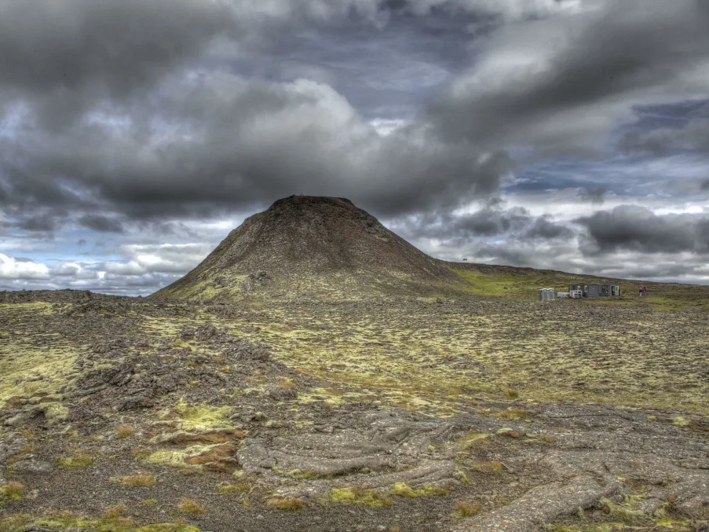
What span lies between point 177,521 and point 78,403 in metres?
15.0

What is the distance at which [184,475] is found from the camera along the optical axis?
2102cm

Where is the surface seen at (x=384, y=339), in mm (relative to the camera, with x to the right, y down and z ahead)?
(3435, 8529, 54909)

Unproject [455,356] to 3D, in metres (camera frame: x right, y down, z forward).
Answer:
(10.09, 9.11, 47.96)

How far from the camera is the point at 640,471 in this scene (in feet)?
69.2

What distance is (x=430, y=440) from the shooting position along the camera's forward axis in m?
24.7

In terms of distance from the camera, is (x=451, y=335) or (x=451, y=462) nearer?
(x=451, y=462)

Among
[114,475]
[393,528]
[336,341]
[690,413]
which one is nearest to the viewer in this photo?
[393,528]

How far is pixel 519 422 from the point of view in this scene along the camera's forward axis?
92.9 feet

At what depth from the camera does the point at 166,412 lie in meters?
27.1

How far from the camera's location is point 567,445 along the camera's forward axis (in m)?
24.3

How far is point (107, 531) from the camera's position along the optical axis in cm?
1579

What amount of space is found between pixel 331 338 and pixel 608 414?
100.0ft

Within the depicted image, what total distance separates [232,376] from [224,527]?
17.1 m

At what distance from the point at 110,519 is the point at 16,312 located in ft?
128

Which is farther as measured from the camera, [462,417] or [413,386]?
[413,386]

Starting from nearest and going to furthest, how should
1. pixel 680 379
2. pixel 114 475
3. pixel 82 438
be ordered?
pixel 114 475
pixel 82 438
pixel 680 379

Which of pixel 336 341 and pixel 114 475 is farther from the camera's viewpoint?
pixel 336 341

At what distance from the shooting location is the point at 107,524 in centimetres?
1632

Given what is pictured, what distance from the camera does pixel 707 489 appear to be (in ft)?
62.1

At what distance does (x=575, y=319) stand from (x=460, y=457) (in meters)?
42.6

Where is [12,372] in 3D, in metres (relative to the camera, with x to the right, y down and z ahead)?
(-23.87, 7.50, 33.60)

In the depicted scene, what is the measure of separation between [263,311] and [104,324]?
72.5 ft
